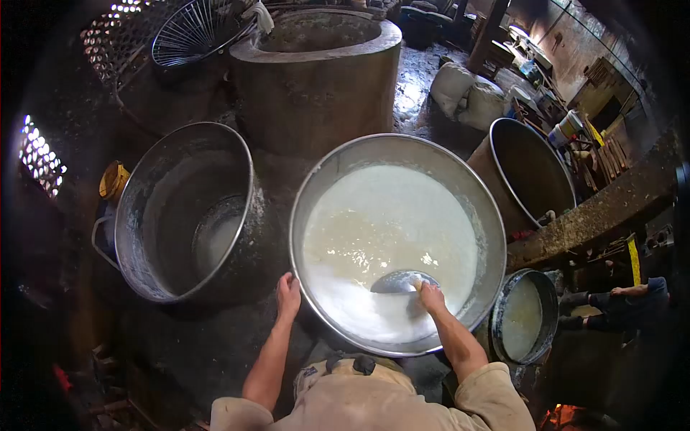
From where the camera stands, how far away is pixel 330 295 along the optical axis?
786mm

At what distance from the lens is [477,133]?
2224mm

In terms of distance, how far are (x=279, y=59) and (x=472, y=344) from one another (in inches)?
49.72

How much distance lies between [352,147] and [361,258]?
42.1cm

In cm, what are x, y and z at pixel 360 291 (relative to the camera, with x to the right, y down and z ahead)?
(2.8, 27.1, 79.0)

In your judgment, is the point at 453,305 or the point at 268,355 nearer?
the point at 268,355

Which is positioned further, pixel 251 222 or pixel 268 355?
pixel 251 222

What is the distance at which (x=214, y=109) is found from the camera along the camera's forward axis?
64.83 inches

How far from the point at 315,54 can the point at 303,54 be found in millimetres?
66

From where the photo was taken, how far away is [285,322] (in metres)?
0.44

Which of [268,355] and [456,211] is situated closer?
[268,355]

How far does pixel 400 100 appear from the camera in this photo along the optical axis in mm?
2012

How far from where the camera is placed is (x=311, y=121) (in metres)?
1.18

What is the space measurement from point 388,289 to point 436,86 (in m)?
2.25

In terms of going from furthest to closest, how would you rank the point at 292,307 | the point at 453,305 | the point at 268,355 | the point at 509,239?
the point at 509,239, the point at 453,305, the point at 292,307, the point at 268,355

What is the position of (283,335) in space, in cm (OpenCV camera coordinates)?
(-15.1, 25.7, 41.9)

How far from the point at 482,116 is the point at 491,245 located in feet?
5.19

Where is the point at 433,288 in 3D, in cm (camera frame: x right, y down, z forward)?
(24.8, 21.6, 62.4)

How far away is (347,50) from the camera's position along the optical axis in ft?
2.85

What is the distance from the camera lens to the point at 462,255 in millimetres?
838

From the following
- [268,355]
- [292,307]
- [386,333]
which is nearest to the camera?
[268,355]

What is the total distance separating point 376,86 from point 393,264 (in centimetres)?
107.3

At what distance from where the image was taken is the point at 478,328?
67.7 centimetres
